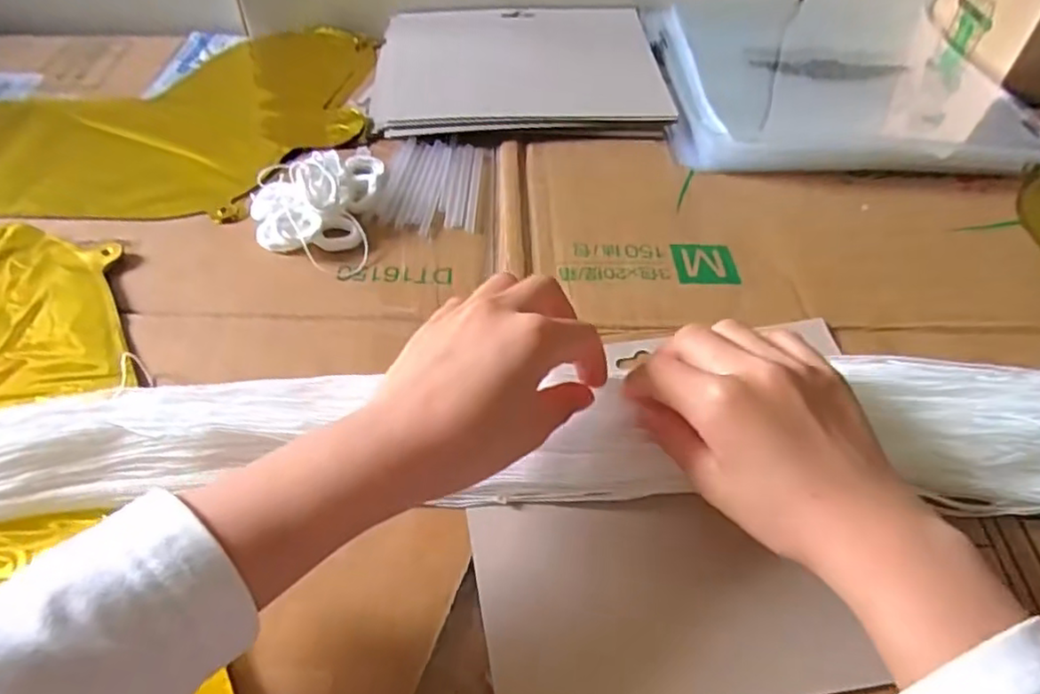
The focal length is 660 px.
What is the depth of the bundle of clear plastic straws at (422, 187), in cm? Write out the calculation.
Edges: (380, 195), (479, 195)
Real span: about 6.3 cm
Span in pixels = 479 - 380 = 99 px
Depth = focal length * real span / span in pixels = 660 * 6.3 / 99 = 42.0 cm
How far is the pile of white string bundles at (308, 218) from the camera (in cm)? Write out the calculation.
Edges: (250, 200), (375, 199)
Real span: about 7.3 cm
Span in pixels = sqrt((375 - 250)^2 + (200 - 199)^2) = 125 px
Depth = focal length * real span / span in pixels = 660 * 7.3 / 125 = 38.5 cm
